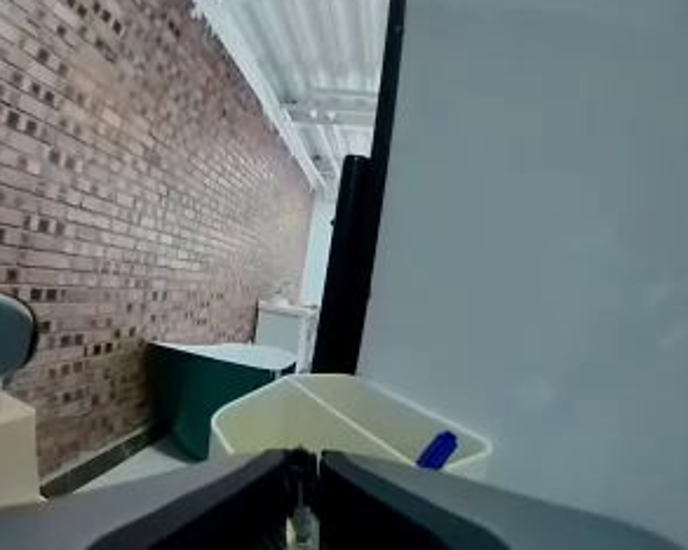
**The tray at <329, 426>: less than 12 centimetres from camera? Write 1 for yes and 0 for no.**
0

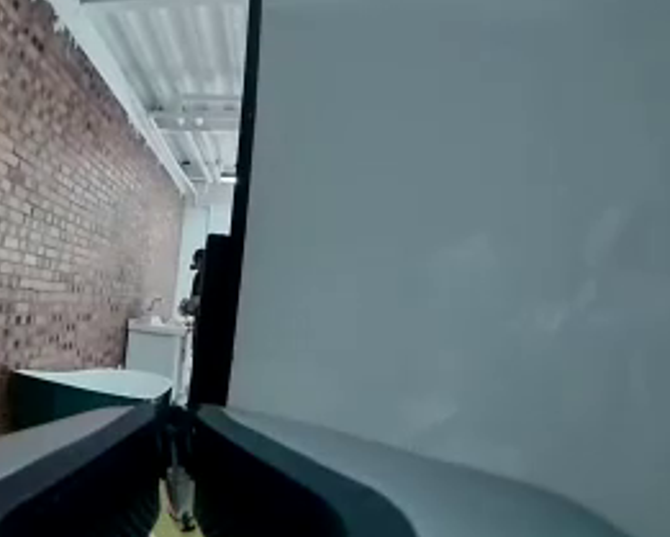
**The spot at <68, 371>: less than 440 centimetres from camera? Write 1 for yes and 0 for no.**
1

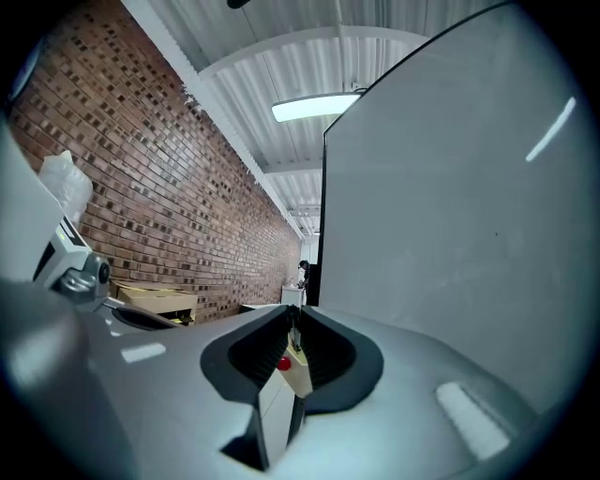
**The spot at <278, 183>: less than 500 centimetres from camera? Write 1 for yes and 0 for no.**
1

